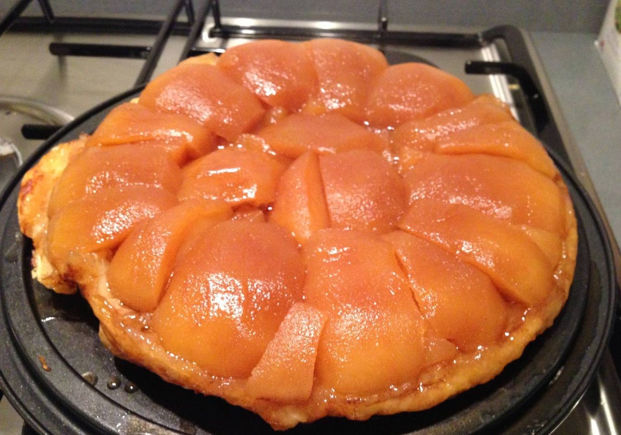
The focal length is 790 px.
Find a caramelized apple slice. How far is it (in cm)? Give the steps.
Position in the image: (490, 189)
Opposite edges: (411, 169), (564, 206)
Span in the image = sqrt((564 - 411)^2 + (206 - 169)^2) = 157 px
Real span: about 7.6 cm
Distance from the camera = focal length * real span / span in the image = 790 * 7.6 / 157 = 38.2 cm
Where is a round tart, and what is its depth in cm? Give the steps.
Position in the image: (309, 229)
Opposite edges: (18, 211), (574, 251)
Span in the image = sqrt((574 - 18)^2 + (251 - 211)^2) = 557 px
Real span: about 25.6 cm
Distance from the camera = focal length * real span / span in the image = 790 * 25.6 / 557 = 36.3 cm
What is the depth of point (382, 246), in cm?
35.4
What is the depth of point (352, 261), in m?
0.348
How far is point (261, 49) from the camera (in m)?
0.445
